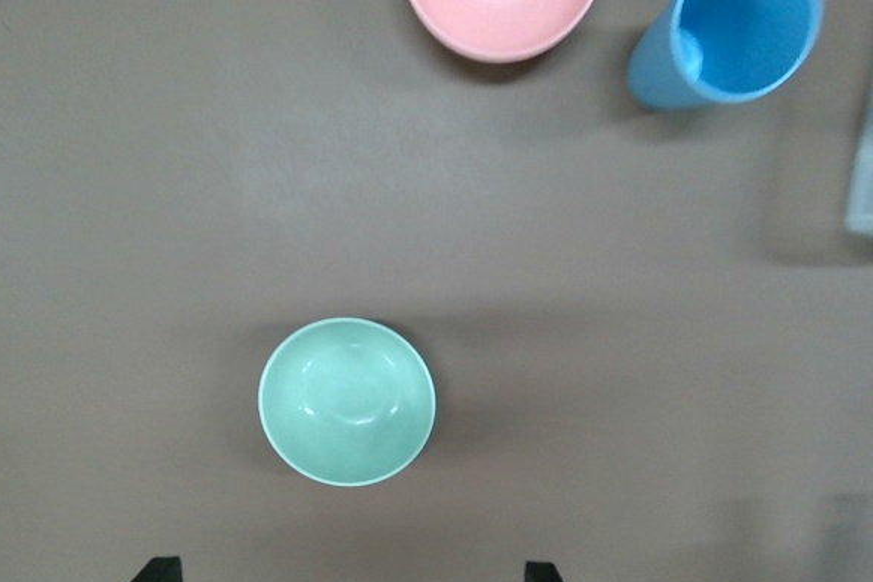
### how much distance between gripper fingers and the green bowl at (348, 398)
Answer in metres. Return JSON.
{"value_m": 0.332}

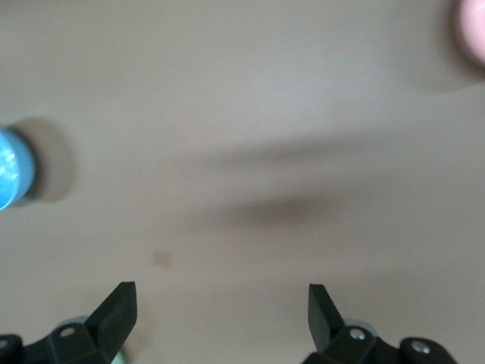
### how much distance between gripper fingers and the blue bowl at (17, 162)
Answer in metres. Return JSON.
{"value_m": 0.413}

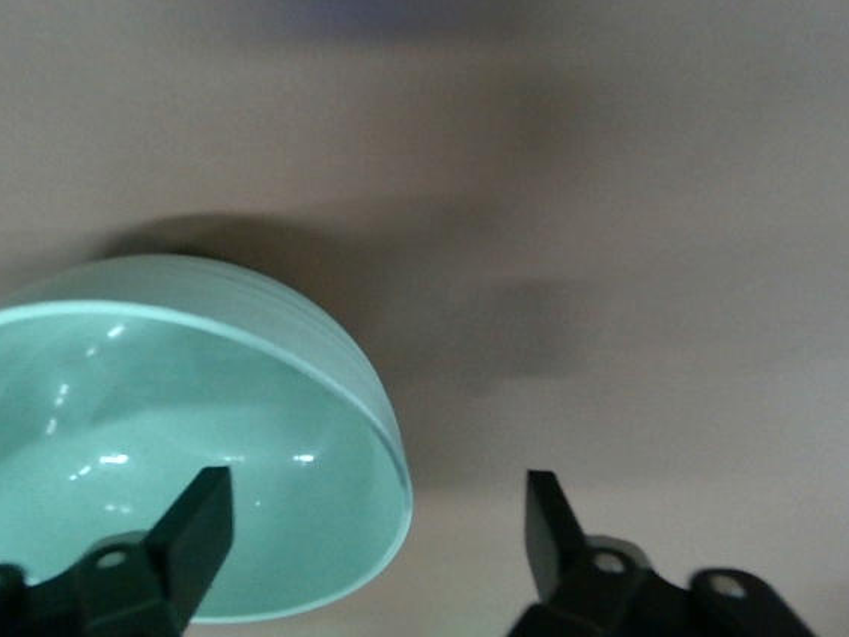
### how much distance between gripper fingers and the green bowl at (136, 372)
Answer in metres. Return JSON.
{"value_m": 0.096}

